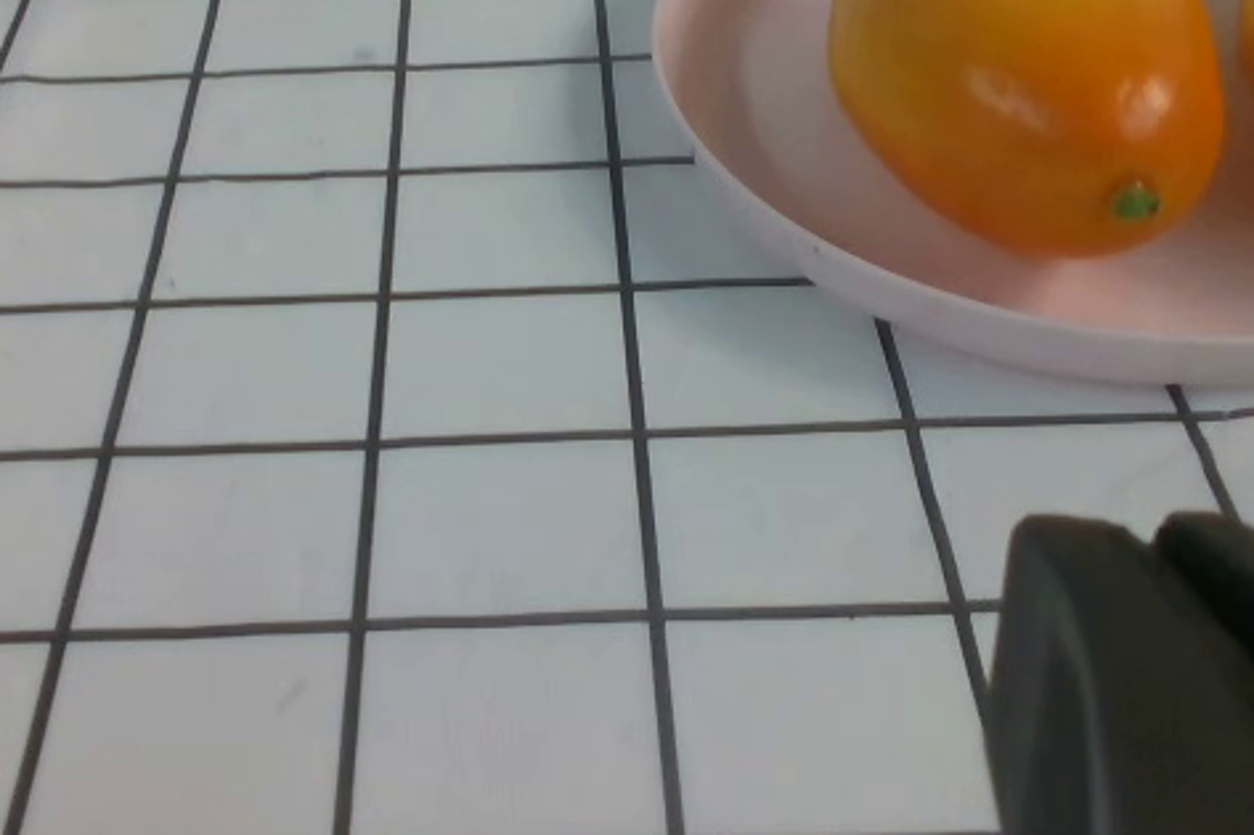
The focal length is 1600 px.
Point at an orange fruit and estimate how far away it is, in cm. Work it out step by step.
Position in the image: (1027, 25)
Edge pixels: (828, 39), (1212, 39)
Size in pixels = 1212 - 828 = 384 px
True size ~ 7.0 cm
Distance from the camera = focal length * true size / size in pixels = 1600 * 7.0 / 384 = 29.2 cm
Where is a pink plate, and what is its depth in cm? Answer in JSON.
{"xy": [735, 88], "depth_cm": 36.2}
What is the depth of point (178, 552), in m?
0.28
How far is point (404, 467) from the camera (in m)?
0.29
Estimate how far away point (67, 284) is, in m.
0.33
